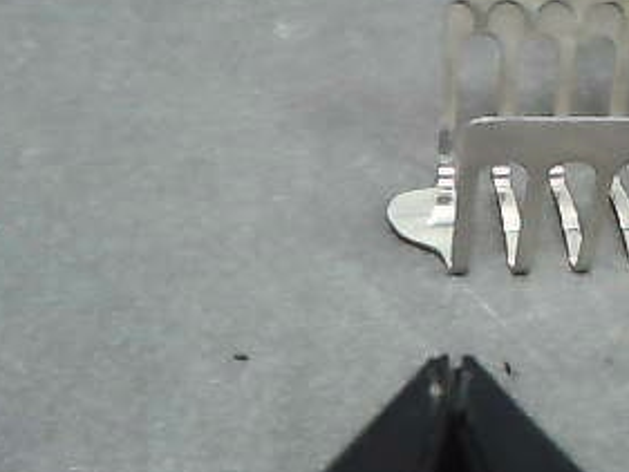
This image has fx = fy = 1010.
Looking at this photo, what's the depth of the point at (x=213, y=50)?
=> 16.4 inches
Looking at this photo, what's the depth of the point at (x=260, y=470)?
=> 9.8 inches
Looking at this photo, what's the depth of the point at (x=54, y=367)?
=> 11.0 inches
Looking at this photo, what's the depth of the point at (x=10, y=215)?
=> 13.1 inches
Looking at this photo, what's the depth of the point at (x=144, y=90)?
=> 15.4 inches
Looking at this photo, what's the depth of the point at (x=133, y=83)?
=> 15.6 inches
